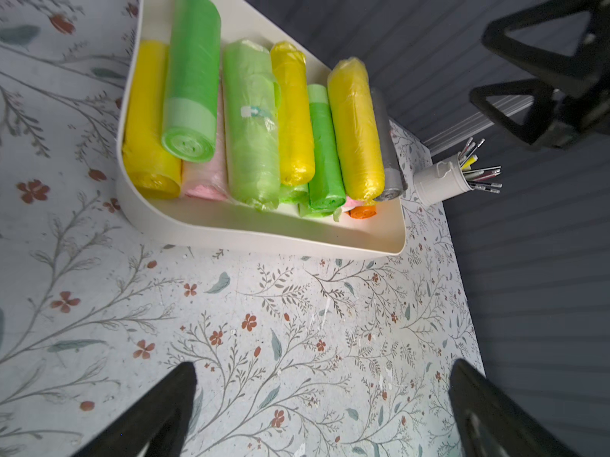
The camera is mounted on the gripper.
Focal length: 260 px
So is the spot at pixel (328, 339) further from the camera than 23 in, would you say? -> Nope.
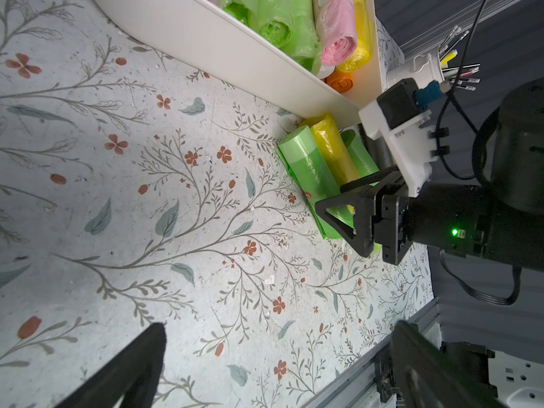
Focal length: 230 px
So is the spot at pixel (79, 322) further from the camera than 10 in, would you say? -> Nope.
